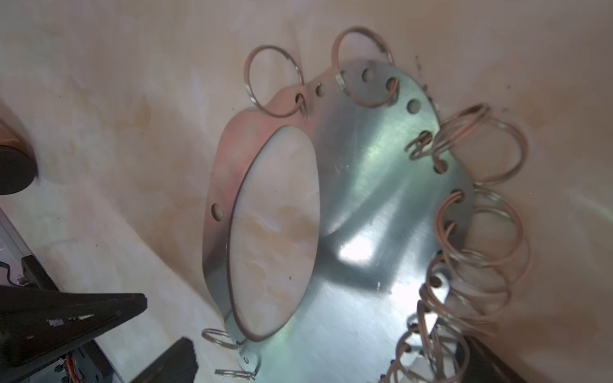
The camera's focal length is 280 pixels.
Of the pair the surface at <324, 321> and the surface at <192, 377>, the one farther out is the surface at <324, 321>.
The surface at <312, 321> has a depth from the camera of 13 centimetres.
As the crow flies, the surface at <324, 321> to the surface at <289, 25> is 12 centimetres.
From the lens, the surface at <416, 187> is about 9 centimetres away.
The camera is separated from the surface at <192, 296> by 18 centimetres.
The Euclidean distance from the surface at <192, 296> to the surface at <416, 187> measures 16 centimetres.
From the viewpoint of this photo, the surface at <562, 218> is 7 centimetres away.
